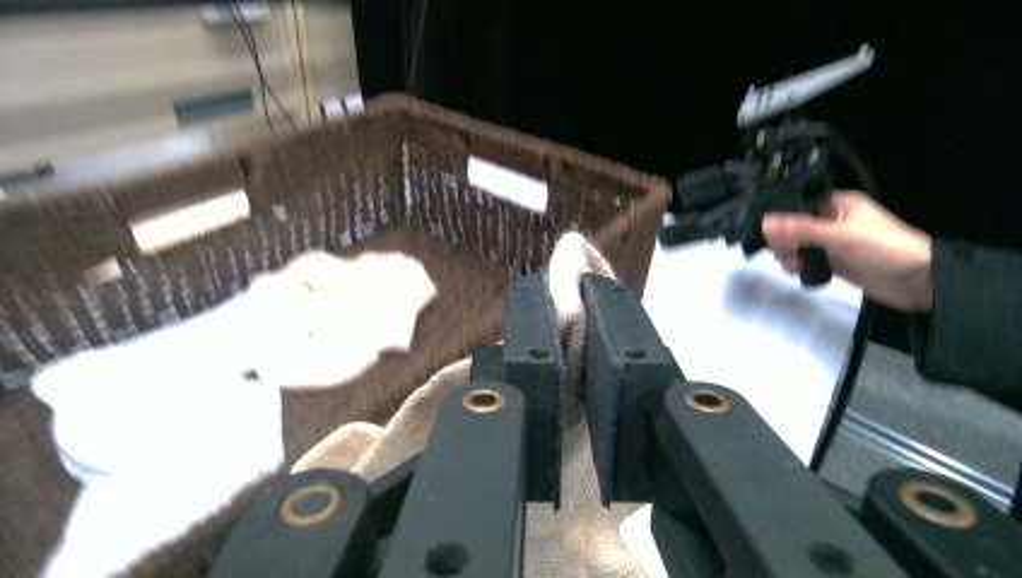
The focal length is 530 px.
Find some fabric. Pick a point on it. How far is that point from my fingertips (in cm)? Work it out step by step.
Where the fingertips would meet: at (556, 323), depth ~ 11.4 cm
Fabric: at (967, 340), depth ~ 32.9 cm
Forward = object depth - fingertip depth = 32.9 - 11.4 = 21.5 cm
Right of the fingertips ~ 28.0 cm
Down from the fingertips ~ 2.5 cm
Total distance = sqrt(forward**2 + right**2 + down**2) = sqrt(21.5**2 + 28.0**2 + 2.5**2) = 35.4 cm
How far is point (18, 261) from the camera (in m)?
0.290
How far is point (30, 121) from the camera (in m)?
1.161
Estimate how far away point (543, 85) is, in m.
1.454
